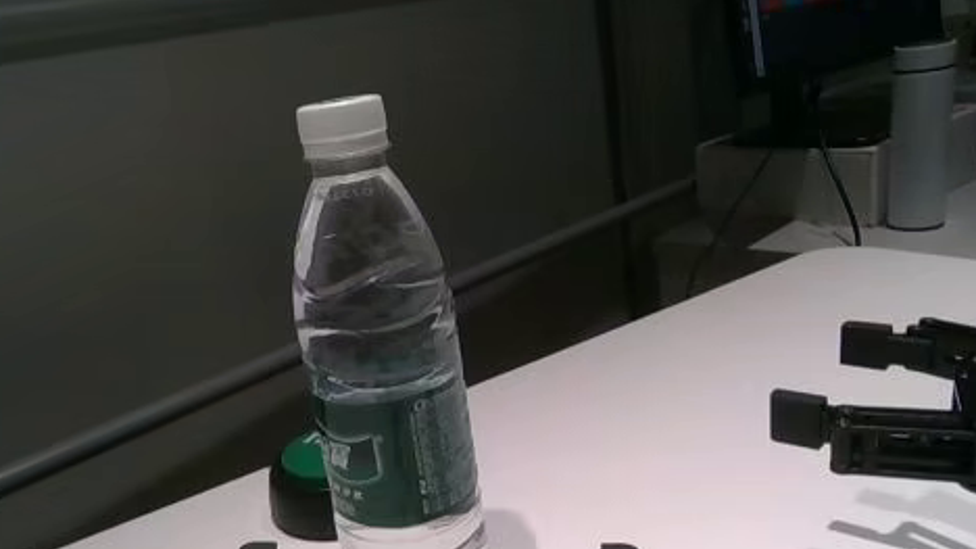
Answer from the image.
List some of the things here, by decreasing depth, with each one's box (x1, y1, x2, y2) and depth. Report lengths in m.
1. white thermos bottle: [886, 40, 957, 232]; 0.945 m
2. green button: [282, 430, 327, 488]; 0.456 m

